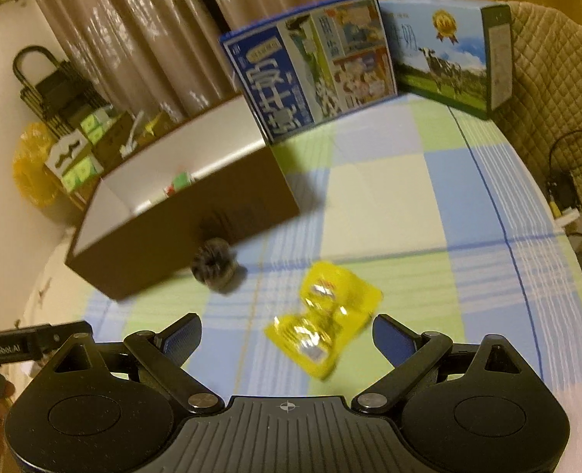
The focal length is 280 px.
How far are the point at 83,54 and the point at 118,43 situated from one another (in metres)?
0.379

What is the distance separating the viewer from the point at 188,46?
1.306 meters

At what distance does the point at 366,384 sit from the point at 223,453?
0.732ft

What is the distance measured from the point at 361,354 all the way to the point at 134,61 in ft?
6.175

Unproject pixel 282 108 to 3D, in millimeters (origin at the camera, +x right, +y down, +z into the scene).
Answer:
(-14, -230, 481)

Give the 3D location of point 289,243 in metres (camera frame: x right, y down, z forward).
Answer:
(-0.002, 0.008, 0.366)

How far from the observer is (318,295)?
282mm

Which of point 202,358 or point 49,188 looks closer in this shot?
point 202,358

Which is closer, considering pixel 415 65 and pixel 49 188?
pixel 415 65

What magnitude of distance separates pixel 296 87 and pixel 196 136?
8.16 inches

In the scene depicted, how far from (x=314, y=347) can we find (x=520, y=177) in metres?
0.349

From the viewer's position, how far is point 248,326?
31.0cm

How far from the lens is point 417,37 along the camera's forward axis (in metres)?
0.380

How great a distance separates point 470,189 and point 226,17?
1.439 m

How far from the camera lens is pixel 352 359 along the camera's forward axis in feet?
0.810

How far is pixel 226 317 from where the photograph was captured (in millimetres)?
327

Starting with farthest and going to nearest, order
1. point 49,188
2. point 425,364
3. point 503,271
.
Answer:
point 49,188 → point 503,271 → point 425,364

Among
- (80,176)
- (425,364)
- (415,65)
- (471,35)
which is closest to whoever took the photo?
(425,364)

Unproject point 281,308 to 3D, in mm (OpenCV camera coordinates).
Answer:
(-10, 79, 310)

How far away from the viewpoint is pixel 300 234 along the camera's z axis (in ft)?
1.207

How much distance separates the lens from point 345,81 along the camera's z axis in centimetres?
46.5

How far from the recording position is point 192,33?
3.871 ft

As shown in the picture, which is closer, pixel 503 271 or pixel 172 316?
pixel 503 271
